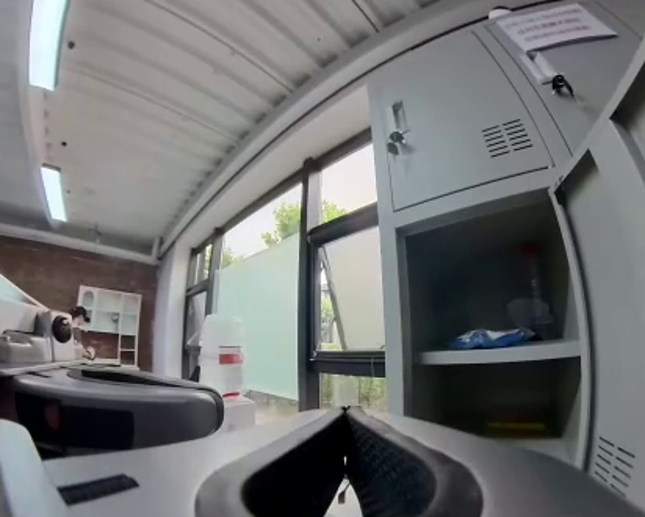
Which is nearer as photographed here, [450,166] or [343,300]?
[450,166]

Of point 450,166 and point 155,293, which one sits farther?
point 155,293

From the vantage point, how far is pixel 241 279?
7.404 feet

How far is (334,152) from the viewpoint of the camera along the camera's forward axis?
1.773 m

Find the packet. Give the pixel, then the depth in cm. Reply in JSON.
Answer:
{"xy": [489, 339], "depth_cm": 29.7}

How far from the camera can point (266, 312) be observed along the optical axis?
6.100ft

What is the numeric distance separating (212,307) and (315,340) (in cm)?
164.0

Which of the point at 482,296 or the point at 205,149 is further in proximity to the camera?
the point at 205,149

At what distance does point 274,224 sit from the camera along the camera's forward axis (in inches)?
83.06

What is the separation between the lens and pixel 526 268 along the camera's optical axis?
1.471 feet

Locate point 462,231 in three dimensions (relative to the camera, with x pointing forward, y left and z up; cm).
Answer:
(40.7, -26.5, 5.8)

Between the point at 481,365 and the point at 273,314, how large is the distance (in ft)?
4.999

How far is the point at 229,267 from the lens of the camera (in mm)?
2512

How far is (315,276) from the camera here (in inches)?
60.71

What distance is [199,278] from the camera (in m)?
3.198

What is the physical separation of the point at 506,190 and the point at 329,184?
1566 mm

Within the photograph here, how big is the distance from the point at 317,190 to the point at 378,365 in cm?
129.5

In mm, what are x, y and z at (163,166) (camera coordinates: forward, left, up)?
(2257, 1673, 989)
